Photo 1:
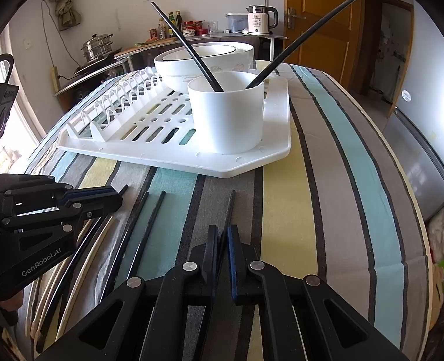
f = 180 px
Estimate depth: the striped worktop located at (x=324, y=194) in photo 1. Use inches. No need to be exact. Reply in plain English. The camera is separated from the striped worktop located at (x=324, y=194) in photo 1 by 6 in.
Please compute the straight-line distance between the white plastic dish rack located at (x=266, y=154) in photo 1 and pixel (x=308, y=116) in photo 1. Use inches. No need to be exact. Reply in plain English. Pixel (x=308, y=116) in photo 1 lies at a distance from the white plastic dish rack located at (x=266, y=154) in photo 1 of about 5 in.
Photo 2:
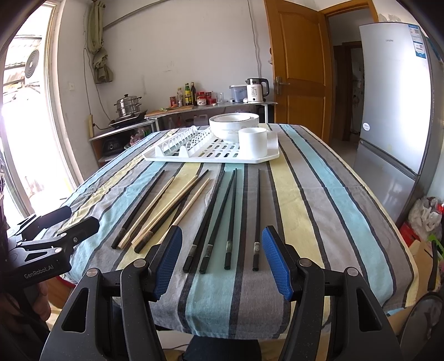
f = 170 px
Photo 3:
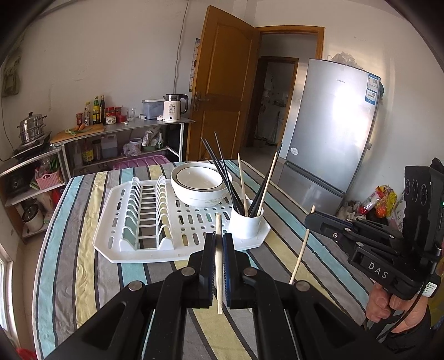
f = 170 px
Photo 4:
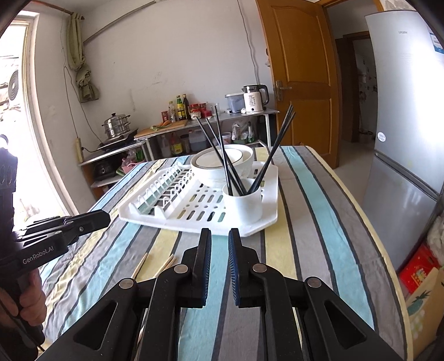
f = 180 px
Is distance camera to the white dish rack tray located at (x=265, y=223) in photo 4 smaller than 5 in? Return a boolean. false
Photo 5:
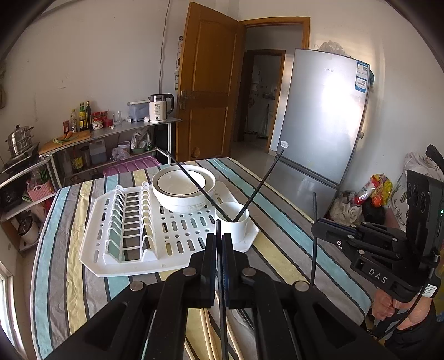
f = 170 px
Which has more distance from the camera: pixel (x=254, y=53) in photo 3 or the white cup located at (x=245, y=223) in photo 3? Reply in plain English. Of the two, the white cup located at (x=245, y=223) in photo 3 and pixel (x=254, y=53) in photo 3, the farther is pixel (x=254, y=53) in photo 3.
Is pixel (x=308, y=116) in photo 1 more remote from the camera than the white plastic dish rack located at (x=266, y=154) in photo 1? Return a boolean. true
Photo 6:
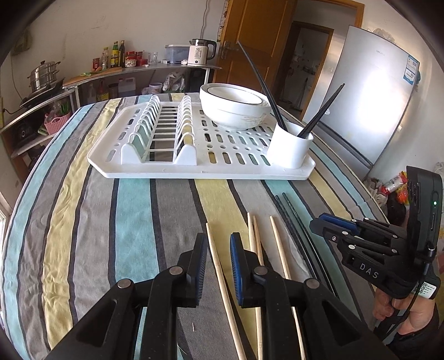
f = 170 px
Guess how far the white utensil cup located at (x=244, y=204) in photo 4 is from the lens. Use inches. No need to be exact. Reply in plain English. The z-distance from the camera to the white utensil cup located at (x=244, y=204) in photo 4 is 11 in.
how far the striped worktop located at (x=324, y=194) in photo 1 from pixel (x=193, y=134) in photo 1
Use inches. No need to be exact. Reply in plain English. distance from the striped worktop located at (x=324, y=194) in photo 1 to pixel (x=193, y=134) in photo 1 is roughly 6 in
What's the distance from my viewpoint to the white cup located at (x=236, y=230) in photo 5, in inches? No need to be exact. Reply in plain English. The white cup located at (x=236, y=230) in photo 5 appears at a camera distance of 13 in.
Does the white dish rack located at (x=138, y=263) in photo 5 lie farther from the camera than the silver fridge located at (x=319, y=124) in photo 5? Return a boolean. false
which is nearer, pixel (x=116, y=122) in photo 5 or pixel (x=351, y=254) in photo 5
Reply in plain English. When pixel (x=116, y=122) in photo 5 and pixel (x=351, y=254) in photo 5 are compared by distance to the camera, the closer is pixel (x=351, y=254) in photo 5.
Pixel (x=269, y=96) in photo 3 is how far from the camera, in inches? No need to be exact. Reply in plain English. The distance from the camera to pixel (x=269, y=96) in photo 3 is 129 in.
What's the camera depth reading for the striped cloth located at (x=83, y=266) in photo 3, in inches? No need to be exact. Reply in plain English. The depth of the striped cloth located at (x=83, y=266) in photo 3 is 9 in.
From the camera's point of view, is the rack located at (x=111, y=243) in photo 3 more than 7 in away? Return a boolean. true
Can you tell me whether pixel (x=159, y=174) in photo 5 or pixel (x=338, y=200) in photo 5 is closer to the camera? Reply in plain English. Looking at pixel (x=159, y=174) in photo 5 and pixel (x=338, y=200) in photo 5, what sits nearer the lens is pixel (x=159, y=174) in photo 5.
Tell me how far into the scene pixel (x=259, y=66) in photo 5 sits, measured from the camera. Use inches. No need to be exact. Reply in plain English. Relative to the camera, pixel (x=259, y=66) in photo 5 sits at a depth of 110 in.
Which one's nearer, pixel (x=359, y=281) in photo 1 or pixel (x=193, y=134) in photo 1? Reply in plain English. Of pixel (x=359, y=281) in photo 1 and pixel (x=193, y=134) in photo 1, the one in front from the camera's view is pixel (x=359, y=281) in photo 1.
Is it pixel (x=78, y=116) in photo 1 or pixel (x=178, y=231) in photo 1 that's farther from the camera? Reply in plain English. Comparing pixel (x=178, y=231) in photo 1 and pixel (x=78, y=116) in photo 1, the more distant object is pixel (x=78, y=116) in photo 1.
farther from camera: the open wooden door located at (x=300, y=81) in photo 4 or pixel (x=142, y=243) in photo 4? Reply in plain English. Seen from the camera, of the open wooden door located at (x=300, y=81) in photo 4 and pixel (x=142, y=243) in photo 4 the further one is the open wooden door located at (x=300, y=81) in photo 4.
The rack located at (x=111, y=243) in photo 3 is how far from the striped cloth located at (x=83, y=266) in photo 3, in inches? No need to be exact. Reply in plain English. The striped cloth located at (x=83, y=266) in photo 3 and the rack located at (x=111, y=243) in photo 3 are 3 in apart.
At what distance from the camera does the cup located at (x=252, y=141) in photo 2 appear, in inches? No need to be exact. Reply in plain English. From the lens, the cup located at (x=252, y=141) in photo 2 is about 14 in away.
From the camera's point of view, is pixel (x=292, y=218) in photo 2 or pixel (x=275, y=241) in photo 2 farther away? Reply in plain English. In terms of distance to the camera, between pixel (x=275, y=241) in photo 2 and pixel (x=292, y=218) in photo 2 the larger belongs to pixel (x=292, y=218) in photo 2.
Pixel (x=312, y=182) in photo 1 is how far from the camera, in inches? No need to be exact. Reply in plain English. From where the picture was taken, pixel (x=312, y=182) in photo 1 is about 6 in away.
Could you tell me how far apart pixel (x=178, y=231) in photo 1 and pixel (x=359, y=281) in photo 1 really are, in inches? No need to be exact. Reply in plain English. Taking depth into account, pixel (x=178, y=231) in photo 1 and pixel (x=359, y=281) in photo 1 are 6 in apart.
